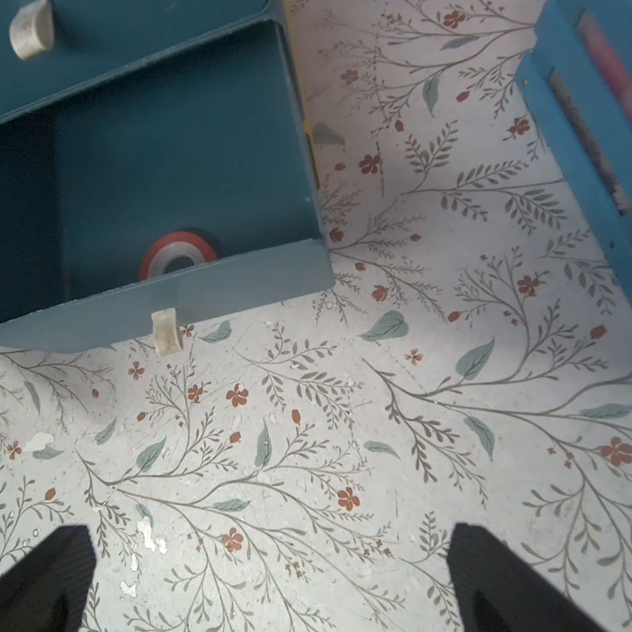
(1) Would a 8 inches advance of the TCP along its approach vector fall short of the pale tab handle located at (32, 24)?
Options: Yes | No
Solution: No
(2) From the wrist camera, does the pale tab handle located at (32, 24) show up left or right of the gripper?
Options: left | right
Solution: left
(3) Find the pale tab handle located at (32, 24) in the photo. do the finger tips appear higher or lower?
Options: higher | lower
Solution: lower
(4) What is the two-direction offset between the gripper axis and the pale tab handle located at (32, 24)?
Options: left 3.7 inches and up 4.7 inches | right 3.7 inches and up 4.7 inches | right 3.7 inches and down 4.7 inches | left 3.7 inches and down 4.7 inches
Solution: left 3.7 inches and up 4.7 inches
